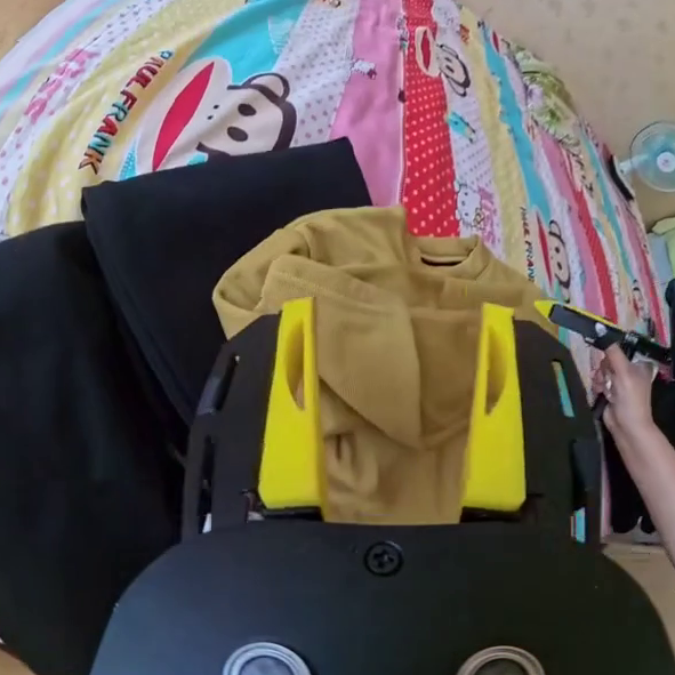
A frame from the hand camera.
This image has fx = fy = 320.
Estimate depth: pixel 400,42. Report lengths in inches. No need to be exact. Answer: 17 inches or so.
Estimate depth: pixel 303,112. Report lengths in inches. No need to be exact. Answer: 13 inches or so.
Estimate depth: pixel 625,248. Report lengths in inches. No need to be exact. Answer: 30 inches or so.
Estimate depth: pixel 671,222. Report lengths in inches. No need to be exact. Answer: 48 inches or so.
Estimate depth: pixel 663,182. Report lengths in inches. No need to be exact. Answer: 31 inches or so.
Estimate depth: pixel 384,532. Report lengths in inches. No need to be exact. Answer: 2 inches or so.
Distance of pixel 625,248 relative to pixel 303,112, in inches? No need to be exact. Answer: Just about 44 inches.
Could you estimate how far pixel 591,90 is from the camera, in inches? No need to be exact. Answer: Its depth is about 30 inches.
